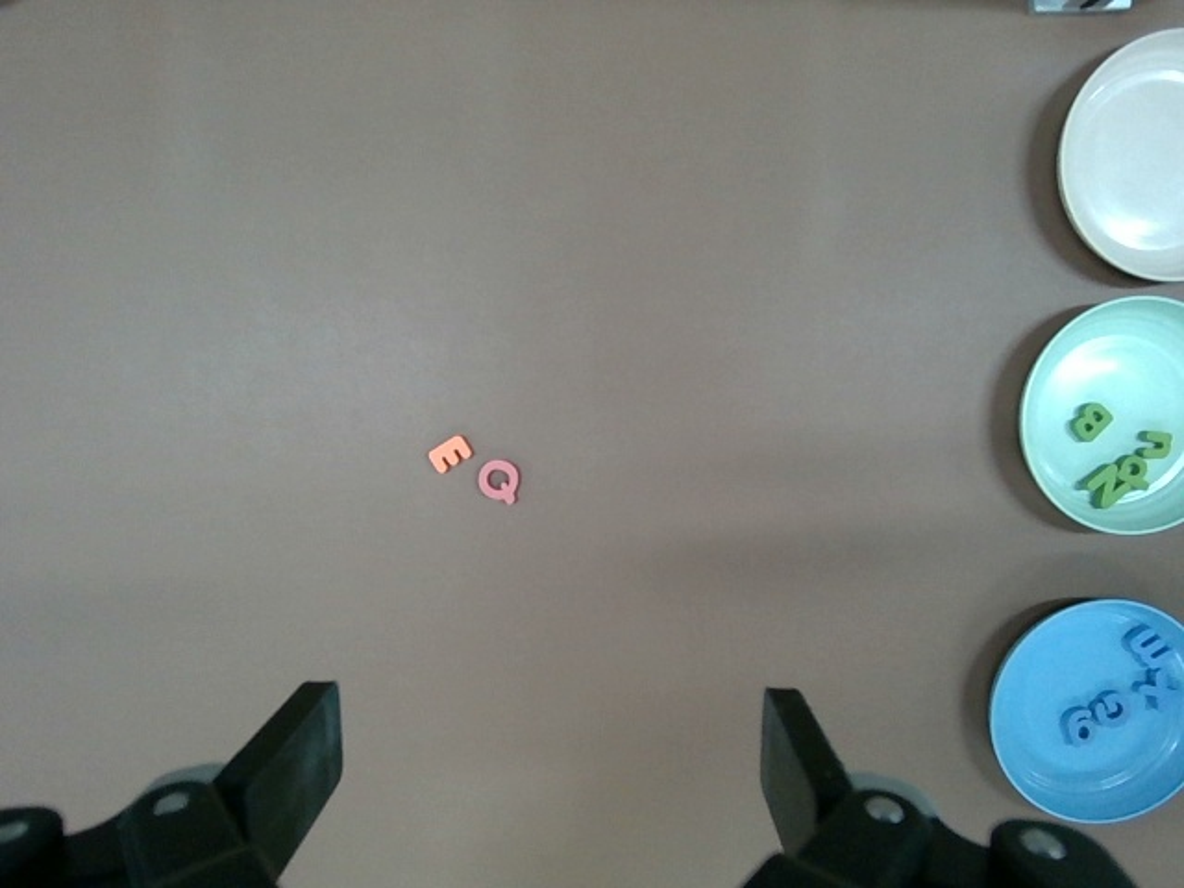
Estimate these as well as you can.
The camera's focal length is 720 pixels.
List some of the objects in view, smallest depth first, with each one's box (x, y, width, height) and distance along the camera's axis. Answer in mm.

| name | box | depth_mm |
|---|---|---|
| white plate | [1058, 30, 126, 251] | 597 |
| green letter | [1071, 401, 41, 41] | 606 |
| green letter | [1082, 462, 48, 47] | 609 |
| mint green plate | [1019, 296, 165, 239] | 609 |
| green letter | [1117, 455, 32, 35] | 612 |
| blue plate | [990, 599, 194, 224] | 623 |

